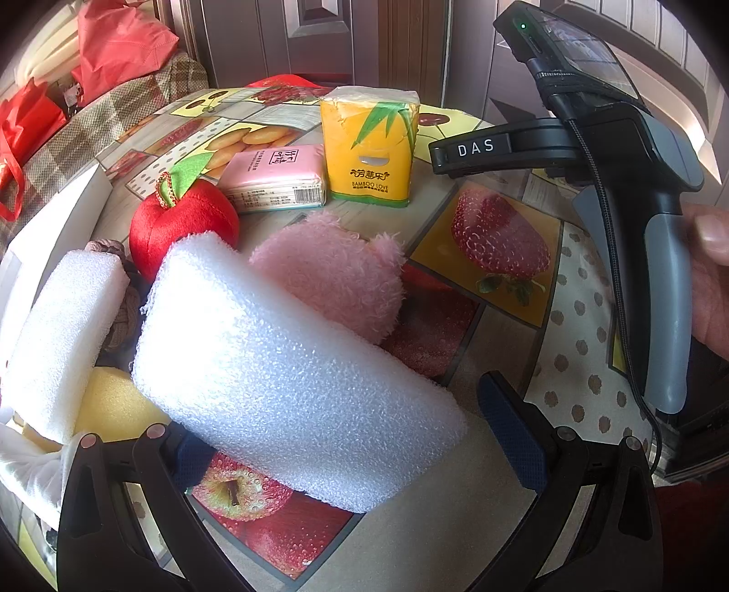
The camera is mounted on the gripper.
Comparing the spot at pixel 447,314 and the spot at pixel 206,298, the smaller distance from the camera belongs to the spot at pixel 206,298.
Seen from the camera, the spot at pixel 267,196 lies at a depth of sixteen centimetres.
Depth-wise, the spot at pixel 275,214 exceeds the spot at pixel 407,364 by five centimetres.
